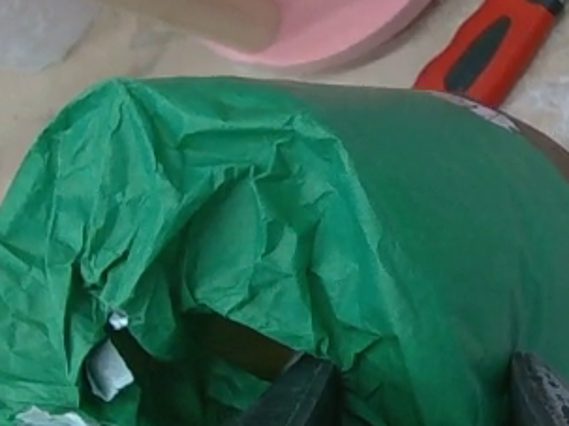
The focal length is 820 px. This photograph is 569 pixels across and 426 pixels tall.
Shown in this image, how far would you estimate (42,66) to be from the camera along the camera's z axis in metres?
0.50

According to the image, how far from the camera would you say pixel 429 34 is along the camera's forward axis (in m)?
0.37

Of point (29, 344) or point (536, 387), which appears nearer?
point (536, 387)

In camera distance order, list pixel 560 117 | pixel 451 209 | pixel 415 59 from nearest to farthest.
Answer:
pixel 451 209 → pixel 560 117 → pixel 415 59

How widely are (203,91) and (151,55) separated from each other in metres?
0.33

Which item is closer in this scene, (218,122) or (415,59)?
(218,122)

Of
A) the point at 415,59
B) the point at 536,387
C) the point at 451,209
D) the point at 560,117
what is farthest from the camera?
the point at 415,59

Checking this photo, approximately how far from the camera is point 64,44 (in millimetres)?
482

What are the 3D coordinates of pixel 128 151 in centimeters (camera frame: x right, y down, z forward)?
(-2.5, -1.0, 14.1)

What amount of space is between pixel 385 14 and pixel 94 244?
242 millimetres

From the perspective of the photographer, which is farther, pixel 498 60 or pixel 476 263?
pixel 498 60

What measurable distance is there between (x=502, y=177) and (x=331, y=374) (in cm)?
5.4

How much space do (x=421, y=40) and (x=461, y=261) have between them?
259 millimetres

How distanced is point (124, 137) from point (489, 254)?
0.210 feet

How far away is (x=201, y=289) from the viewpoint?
135 millimetres

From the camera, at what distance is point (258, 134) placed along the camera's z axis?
5.20 inches

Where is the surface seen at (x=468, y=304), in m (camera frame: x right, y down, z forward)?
(0.029, 0.014, 0.125)

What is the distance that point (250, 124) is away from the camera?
13.2 centimetres

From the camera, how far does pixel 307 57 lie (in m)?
0.37

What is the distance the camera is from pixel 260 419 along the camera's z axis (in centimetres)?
10.7

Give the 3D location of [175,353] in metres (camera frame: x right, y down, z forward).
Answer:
(-0.017, 0.023, 0.141)

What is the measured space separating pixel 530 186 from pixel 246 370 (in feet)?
0.21

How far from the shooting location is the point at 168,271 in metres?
0.14
